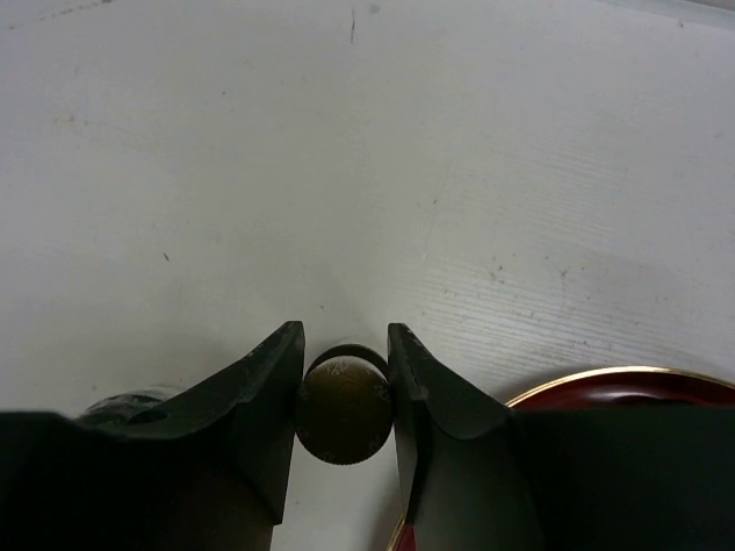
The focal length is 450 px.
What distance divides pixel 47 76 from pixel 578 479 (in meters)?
0.390

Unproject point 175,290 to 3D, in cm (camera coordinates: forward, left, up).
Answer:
(27.9, 11.9, -0.9)

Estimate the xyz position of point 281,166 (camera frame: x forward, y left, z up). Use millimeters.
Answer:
(294, 56, 71)

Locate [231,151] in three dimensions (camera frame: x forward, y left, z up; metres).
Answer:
(0.296, 0.089, 0.081)

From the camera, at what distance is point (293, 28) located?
1.028 ft

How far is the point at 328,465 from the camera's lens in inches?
10.31

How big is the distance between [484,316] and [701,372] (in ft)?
0.446

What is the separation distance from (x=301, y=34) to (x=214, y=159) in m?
0.107

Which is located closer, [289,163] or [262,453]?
[262,453]

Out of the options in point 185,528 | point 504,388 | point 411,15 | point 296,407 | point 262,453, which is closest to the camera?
point 185,528

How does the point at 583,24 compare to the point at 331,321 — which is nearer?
the point at 331,321

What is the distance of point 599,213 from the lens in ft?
0.959

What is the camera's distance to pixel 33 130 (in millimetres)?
297

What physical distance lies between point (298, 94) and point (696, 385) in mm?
299

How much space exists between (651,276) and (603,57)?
0.502 ft

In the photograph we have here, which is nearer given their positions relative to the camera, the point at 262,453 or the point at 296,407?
the point at 262,453

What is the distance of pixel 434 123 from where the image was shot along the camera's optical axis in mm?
302

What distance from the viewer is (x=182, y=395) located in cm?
8.5

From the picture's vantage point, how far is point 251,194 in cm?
29.1

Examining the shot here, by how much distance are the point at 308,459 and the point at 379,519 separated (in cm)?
5.3

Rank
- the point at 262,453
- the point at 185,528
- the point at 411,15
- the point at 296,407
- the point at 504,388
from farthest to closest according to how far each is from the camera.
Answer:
the point at 411,15 → the point at 504,388 → the point at 296,407 → the point at 262,453 → the point at 185,528

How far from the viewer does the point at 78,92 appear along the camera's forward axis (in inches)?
11.92

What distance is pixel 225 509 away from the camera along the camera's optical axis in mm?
70
